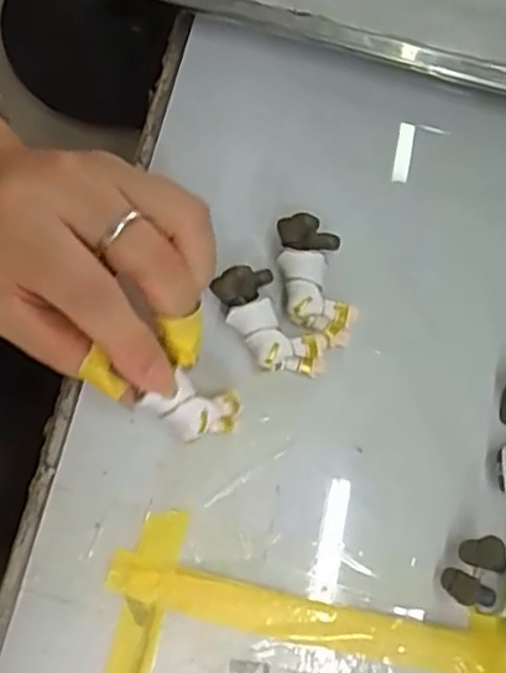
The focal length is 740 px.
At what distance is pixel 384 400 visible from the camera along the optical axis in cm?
28.8

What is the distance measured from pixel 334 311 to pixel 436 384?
51 millimetres

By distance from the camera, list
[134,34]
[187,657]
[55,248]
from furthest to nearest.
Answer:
[134,34]
[187,657]
[55,248]

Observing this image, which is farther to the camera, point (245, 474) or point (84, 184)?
point (245, 474)

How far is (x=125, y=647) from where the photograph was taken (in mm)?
254

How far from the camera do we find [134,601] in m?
0.26

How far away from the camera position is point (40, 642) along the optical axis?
25.4 centimetres

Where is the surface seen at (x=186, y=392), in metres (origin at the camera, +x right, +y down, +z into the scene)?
(-0.023, 0.019, 0.258)

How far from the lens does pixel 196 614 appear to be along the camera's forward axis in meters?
0.26

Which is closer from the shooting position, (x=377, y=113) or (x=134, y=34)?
(x=377, y=113)

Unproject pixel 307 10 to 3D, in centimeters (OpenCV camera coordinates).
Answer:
(2.4, -14.1, 31.8)

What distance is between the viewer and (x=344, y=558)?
270 millimetres

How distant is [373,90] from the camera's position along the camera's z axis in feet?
1.08

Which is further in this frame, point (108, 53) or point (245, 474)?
point (108, 53)

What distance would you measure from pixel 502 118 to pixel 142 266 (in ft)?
0.61

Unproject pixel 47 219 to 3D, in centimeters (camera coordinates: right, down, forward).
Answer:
(-6.4, -3.6, 23.2)

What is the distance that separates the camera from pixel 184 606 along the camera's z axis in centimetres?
25.8

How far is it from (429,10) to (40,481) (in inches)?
10.75

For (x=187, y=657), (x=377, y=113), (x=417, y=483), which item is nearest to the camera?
(x=187, y=657)

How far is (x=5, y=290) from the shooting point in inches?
9.99

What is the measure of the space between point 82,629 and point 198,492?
59 millimetres

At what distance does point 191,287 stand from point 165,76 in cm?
13.9

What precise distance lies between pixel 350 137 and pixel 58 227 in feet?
0.50
